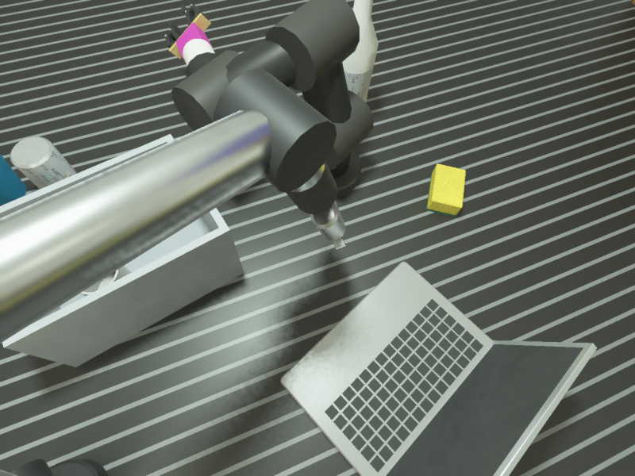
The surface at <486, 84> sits 940 mm from the camera.
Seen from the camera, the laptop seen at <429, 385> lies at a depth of 620 mm.
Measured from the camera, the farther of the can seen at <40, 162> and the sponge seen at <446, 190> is the sponge.
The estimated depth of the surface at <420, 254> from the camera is 734 mm.
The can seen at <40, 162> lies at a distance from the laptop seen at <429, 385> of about 726 mm.
